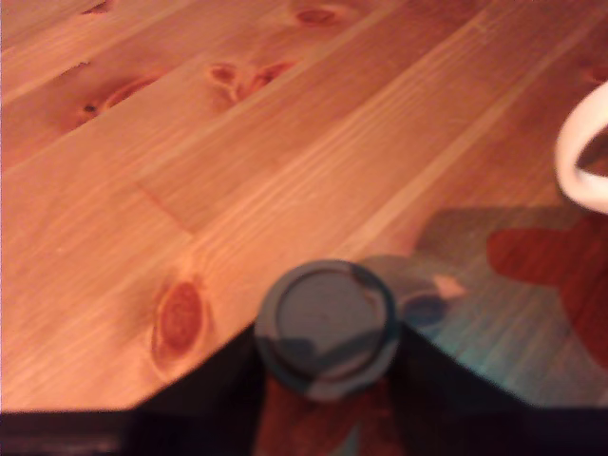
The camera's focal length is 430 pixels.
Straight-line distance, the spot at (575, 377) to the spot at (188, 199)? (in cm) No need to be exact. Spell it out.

fifteen centimetres

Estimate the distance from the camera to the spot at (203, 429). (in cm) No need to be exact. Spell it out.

seven centimetres

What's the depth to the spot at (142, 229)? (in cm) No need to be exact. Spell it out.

seventeen centimetres

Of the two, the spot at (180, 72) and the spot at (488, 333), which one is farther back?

the spot at (180, 72)

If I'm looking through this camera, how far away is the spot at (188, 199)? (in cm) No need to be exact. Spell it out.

eighteen centimetres

